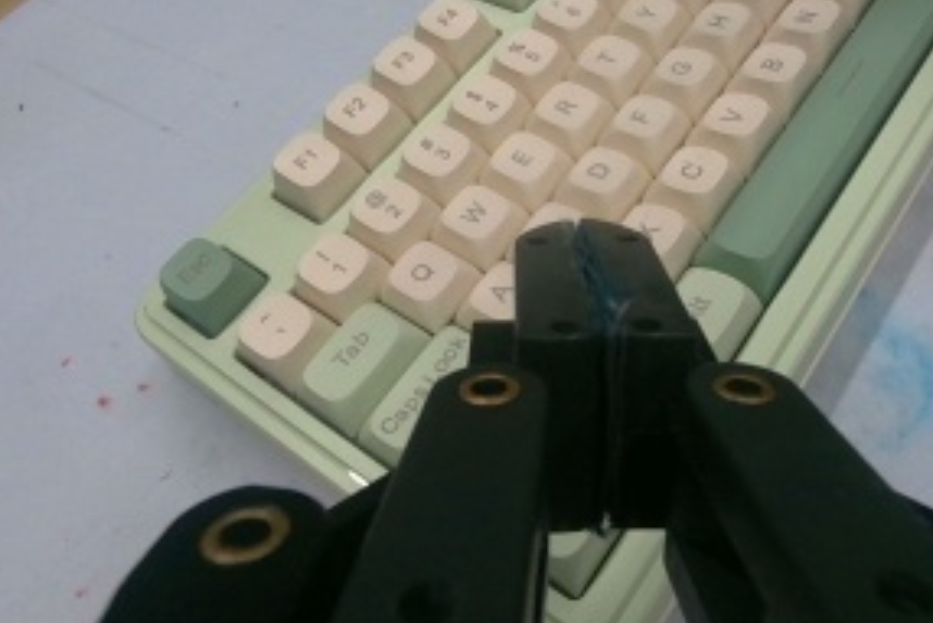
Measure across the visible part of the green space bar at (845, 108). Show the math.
Real size ≈ 1.7 cm
Endpoints: (815, 88), (877, 129)
Size in pixels = √((877 - 815)² + (129 - 88)²) = 74 px
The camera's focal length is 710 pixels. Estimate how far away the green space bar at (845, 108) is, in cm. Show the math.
Distance from the camera = focal length × real size / size in pixels = 710 × 1.7 / 74 = 16.3 cm
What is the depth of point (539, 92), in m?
0.181
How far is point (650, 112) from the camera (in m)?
0.169
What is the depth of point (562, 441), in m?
0.086
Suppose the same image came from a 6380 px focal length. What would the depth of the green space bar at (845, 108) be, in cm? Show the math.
Distance from the camera = focal length × real size / size in pixels = 6380 × 1.7 / 74 = 146.6 cm
